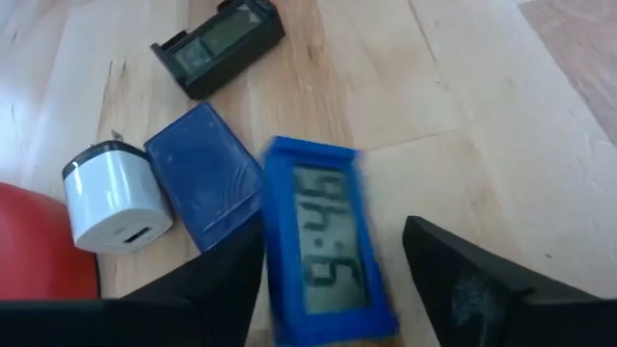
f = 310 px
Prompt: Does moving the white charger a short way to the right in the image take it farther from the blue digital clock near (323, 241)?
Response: no

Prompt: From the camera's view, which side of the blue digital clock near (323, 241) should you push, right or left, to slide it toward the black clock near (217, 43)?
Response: right

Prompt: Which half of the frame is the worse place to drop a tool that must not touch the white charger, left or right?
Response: left

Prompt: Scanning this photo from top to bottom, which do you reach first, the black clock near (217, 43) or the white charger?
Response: the black clock

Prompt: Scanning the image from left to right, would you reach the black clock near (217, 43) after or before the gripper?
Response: before

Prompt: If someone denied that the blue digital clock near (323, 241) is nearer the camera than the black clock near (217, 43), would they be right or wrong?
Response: wrong

